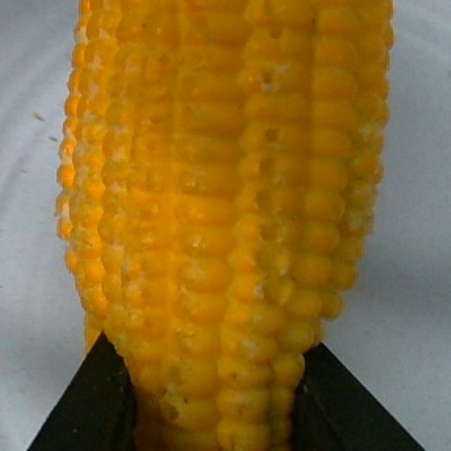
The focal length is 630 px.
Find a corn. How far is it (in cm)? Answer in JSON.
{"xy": [228, 99], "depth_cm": 7.8}
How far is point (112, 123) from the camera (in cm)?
8.6
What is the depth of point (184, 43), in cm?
8.0
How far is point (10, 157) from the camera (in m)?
0.153
